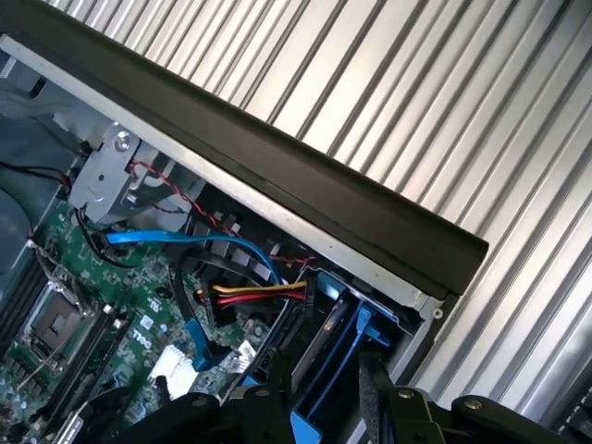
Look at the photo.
Which sits in front relative to the camera, the spot at pixel (549, 171) or the flat silver-grey metal disk located at (316, 342)? Return JSON.
Answer:
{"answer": "flat silver-grey metal disk located at (316, 342)"}
Which sits in front relative to the camera, the spot at pixel (254, 139) or the spot at pixel (127, 174)? Return JSON.
Answer:
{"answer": "spot at pixel (254, 139)"}
Which sits in front relative to the camera, the spot at pixel (533, 419) or the spot at pixel (78, 78)? Return JSON.
Answer:
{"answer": "spot at pixel (78, 78)"}
How far into the scene is the spot at pixel (499, 86), counting from the camera? (in centimetres) Return JSON.
Answer:
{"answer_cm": 34.0}
Distance of the spot at pixel (483, 204) from the lens? (in centimetres) Return JSON.
Answer:
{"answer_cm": 33.2}
